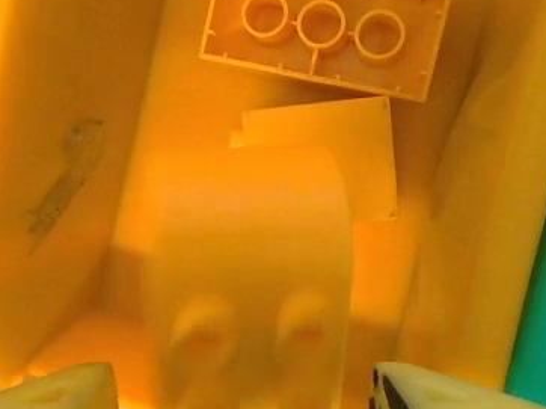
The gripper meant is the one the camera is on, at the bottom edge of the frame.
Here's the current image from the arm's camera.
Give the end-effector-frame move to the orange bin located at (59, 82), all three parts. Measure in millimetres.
Left 45 mm; up 28 mm; forward 73 mm

